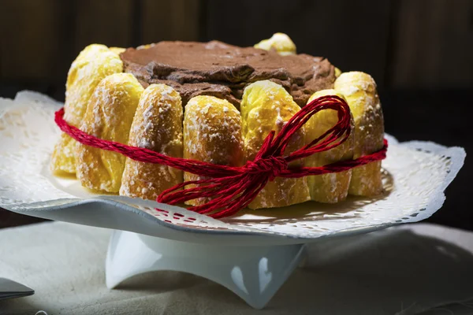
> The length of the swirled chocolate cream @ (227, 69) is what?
The real-world length of the swirled chocolate cream @ (227, 69) comes to approximately 132 mm.
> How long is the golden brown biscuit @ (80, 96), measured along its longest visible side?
The estimated length of the golden brown biscuit @ (80, 96) is 85 mm.
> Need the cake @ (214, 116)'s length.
Tip to tip, the cake @ (214, 116) measures about 191 mm.
